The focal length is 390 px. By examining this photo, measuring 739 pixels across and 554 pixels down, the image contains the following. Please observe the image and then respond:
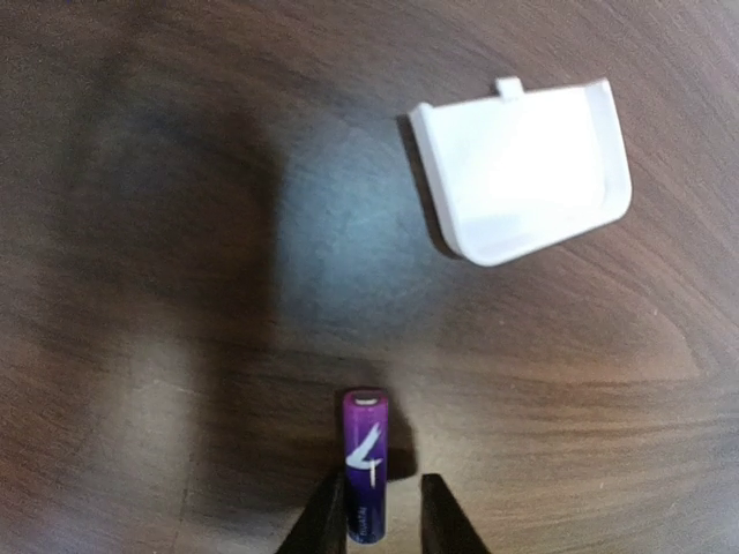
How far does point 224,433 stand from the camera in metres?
0.085

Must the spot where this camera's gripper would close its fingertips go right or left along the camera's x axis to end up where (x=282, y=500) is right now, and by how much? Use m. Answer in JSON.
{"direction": "left", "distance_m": 0.027}

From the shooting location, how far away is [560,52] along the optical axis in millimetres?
87

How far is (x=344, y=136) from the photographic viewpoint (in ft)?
0.259

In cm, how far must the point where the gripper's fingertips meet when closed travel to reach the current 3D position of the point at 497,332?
5.1

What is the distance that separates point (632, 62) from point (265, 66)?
0.367 feet

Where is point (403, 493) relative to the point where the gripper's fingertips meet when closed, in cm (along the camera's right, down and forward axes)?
(0.6, 0.5, 0.7)

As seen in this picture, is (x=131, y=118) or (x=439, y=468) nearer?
(x=131, y=118)

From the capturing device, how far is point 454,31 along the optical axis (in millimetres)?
80

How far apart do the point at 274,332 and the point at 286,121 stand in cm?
4.6

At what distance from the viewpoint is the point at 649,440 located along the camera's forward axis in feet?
0.416

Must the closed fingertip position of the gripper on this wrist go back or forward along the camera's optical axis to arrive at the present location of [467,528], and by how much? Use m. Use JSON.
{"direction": "back", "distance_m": 0.027}

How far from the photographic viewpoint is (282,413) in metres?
0.087

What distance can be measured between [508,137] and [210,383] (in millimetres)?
89

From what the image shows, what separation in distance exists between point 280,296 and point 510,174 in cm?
5.9

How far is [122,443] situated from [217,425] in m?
0.028

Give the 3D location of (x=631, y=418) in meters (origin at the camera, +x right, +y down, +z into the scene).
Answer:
(0.094, 0.049, 0.120)

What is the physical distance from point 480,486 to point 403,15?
0.430 feet

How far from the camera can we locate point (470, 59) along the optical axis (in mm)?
82

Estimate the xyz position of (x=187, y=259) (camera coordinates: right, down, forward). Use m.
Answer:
(-0.041, -0.006, 0.076)

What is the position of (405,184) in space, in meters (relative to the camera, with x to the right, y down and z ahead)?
(0.006, -0.023, 0.084)

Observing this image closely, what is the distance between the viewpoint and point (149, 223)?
7.2 centimetres

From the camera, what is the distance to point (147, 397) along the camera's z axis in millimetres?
79

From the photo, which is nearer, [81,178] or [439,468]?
[81,178]

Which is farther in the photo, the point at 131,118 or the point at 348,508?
the point at 348,508
